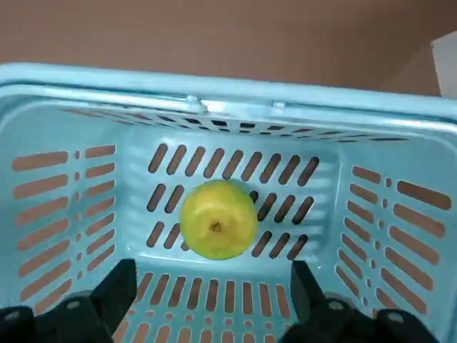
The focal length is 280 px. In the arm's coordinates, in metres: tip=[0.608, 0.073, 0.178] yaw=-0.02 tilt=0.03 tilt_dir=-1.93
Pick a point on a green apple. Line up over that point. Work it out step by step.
Green apple: at (217, 219)
Where the gripper would land: (224, 210)
Offset right in the image ≈ -0.007 m
Offset up in the image ≈ -0.009 m
Image right, in the arm's axes = (cos(yaw), sin(yaw)) = (cos(-0.02), sin(-0.02)) = (1.000, -0.020)
Image up, in the arm's axes = (-sin(yaw), cos(yaw)) = (0.020, 1.000)
Move = offset right * image right + offset up * image up = -0.007 * (1.000, -0.020) + (-0.009) * (0.020, 1.000) = (-0.007, -0.009) m
Goal = tip + move = (0.608, 0.073) + (-0.007, -0.009) = (0.601, 0.064) m
Length of the move = sqrt((-0.007)^2 + (-0.009)^2) = 0.011 m
Lined up before moving (within 0.02 m)? 0.011 < 0.02, so yes
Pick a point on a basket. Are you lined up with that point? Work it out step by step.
Basket: at (400, 229)
Where the gripper would land: (224, 210)
Offset right in the image ≈ 0.143 m
Offset up in the image ≈ -0.004 m
Image right, in the arm's axes = (cos(yaw), sin(yaw)) = (cos(-0.02), sin(-0.02)) = (1.000, -0.020)
Image up, in the arm's axes = (-sin(yaw), cos(yaw)) = (0.020, 1.000)
Move = offset right * image right + offset up * image up = 0.143 * (1.000, -0.020) + (-0.004) * (0.020, 1.000) = (0.143, -0.007) m
Goal = tip + move = (0.608, 0.073) + (0.143, -0.007) = (0.751, 0.066) m
Length of the move = sqrt(0.143^2 + (-0.007)^2) = 0.143 m
Lined up (within 0.02 m)? 0.143 >= 0.02, so no
